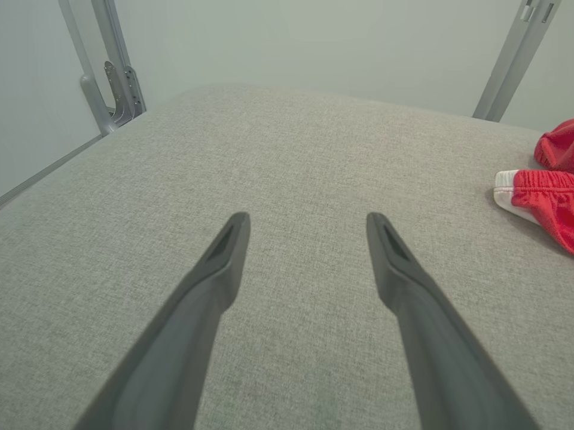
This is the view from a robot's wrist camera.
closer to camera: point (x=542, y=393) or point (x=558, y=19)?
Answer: point (x=542, y=393)
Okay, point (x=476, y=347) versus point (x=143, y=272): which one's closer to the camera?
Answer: point (x=476, y=347)
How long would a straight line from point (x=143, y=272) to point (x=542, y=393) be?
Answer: 23.6cm
